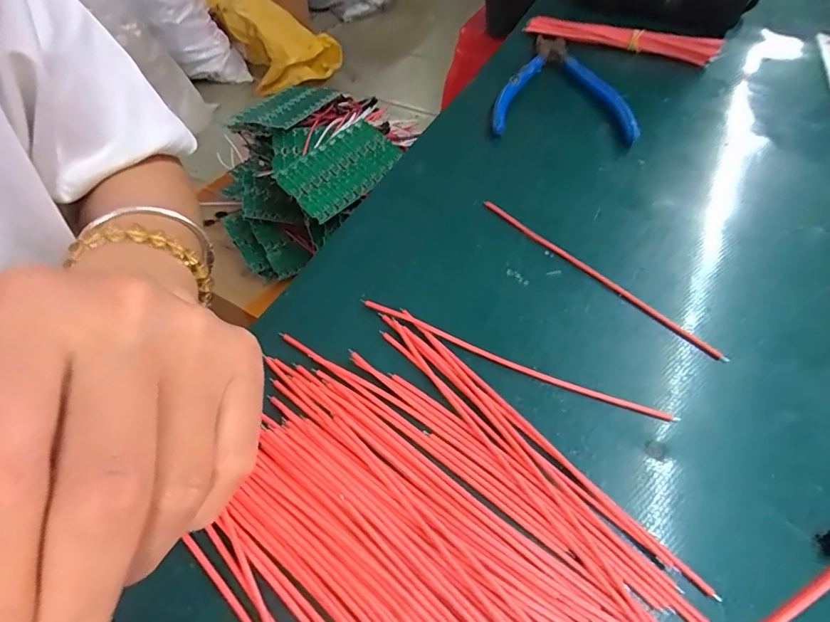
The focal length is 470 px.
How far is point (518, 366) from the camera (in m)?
0.204
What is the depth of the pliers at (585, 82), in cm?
35.3
